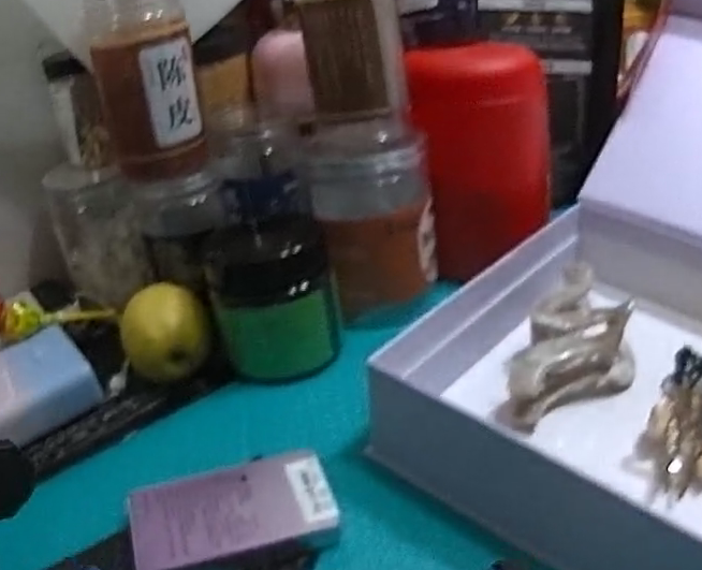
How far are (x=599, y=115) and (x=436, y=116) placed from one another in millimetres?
167

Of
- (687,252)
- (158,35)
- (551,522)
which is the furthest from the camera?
(687,252)

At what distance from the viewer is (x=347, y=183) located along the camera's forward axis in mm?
375

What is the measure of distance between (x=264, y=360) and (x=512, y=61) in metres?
0.239

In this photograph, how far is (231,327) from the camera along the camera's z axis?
0.364 m

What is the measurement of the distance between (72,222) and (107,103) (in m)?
0.101

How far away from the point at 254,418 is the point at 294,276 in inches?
3.14

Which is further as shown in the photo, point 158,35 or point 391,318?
point 391,318

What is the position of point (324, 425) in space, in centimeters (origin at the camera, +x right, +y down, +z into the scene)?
(-1.4, 7.3, 34.1)

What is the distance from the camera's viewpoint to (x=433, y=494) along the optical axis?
0.294m

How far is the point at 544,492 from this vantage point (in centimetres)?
24.4

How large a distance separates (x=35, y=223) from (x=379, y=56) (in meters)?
0.271

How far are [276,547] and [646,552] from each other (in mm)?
152

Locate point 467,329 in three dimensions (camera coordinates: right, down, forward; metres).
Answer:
(0.062, 0.023, 0.351)

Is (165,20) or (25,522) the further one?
(165,20)

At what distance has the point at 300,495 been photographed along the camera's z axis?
0.281m

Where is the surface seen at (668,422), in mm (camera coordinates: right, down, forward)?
(158, 62, 295)

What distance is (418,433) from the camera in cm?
28.6

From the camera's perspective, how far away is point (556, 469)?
235 millimetres

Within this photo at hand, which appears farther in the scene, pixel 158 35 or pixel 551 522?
pixel 158 35

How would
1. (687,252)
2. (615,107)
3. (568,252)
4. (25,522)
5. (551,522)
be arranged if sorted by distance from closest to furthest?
(551,522)
(25,522)
(687,252)
(568,252)
(615,107)

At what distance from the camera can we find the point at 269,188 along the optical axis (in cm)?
41.8

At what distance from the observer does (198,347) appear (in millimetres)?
375
